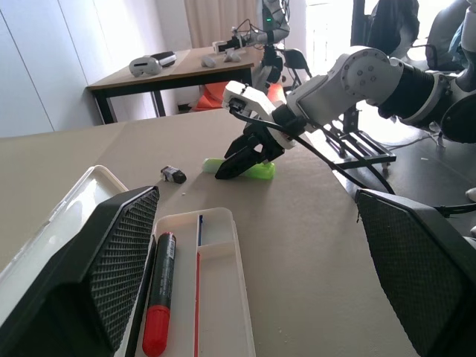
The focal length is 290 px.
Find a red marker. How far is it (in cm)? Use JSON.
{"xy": [156, 332], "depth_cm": 21.8}
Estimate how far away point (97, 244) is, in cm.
6.3
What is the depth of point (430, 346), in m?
0.07
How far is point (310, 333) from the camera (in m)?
0.21
